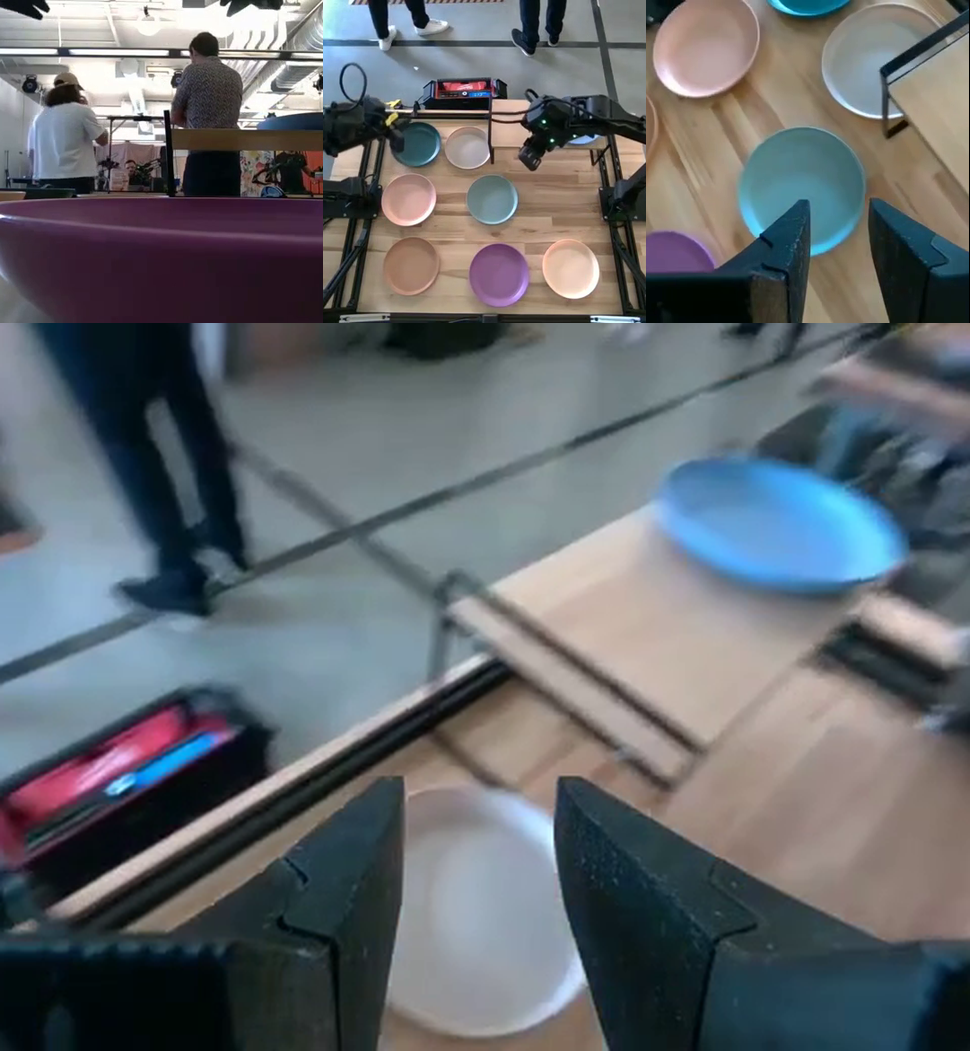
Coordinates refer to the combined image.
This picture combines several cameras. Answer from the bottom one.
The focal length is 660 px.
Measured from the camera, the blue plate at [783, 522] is 64 centimeters away.
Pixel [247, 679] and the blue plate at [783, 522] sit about 149 centimeters from each other.
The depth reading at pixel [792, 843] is 56 centimeters.
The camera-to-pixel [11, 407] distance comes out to 274 centimeters.
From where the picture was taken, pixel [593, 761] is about 59 centimeters away.
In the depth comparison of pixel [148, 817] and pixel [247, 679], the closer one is pixel [148, 817].
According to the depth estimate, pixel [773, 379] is 415 centimeters from the camera.
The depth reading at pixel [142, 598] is 189 centimeters.
